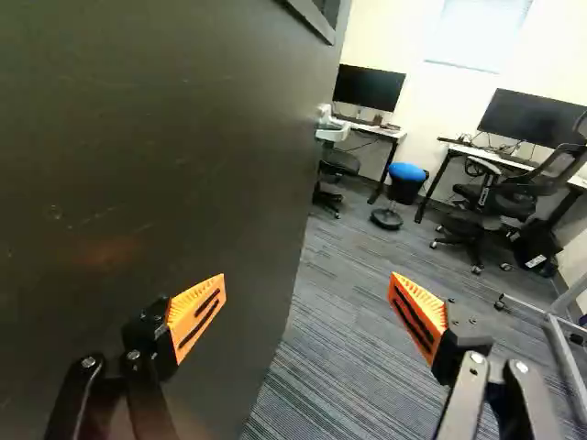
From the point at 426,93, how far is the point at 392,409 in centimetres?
274.1

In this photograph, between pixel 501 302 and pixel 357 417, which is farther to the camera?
pixel 501 302

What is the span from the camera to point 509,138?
2029 mm

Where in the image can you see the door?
(175,175)

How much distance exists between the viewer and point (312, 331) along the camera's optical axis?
3.794 feet

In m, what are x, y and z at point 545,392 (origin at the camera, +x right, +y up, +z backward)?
(0.102, -0.068, -0.086)

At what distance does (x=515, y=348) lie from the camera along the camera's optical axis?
123.5 cm

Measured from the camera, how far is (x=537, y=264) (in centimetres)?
191.5

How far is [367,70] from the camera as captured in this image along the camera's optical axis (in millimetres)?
2286

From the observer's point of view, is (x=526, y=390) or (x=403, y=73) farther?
(x=403, y=73)

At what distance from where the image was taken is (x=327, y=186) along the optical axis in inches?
109.01

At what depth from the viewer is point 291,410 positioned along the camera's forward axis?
0.869 metres

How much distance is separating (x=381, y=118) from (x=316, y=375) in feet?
8.625

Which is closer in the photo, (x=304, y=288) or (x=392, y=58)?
(x=304, y=288)

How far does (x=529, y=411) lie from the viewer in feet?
0.261

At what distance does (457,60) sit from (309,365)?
290.2cm

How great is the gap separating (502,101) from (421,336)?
2666 mm

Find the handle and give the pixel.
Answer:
(328, 135)

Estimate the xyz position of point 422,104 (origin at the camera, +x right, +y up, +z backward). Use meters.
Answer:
(1.298, 1.341, -2.329)
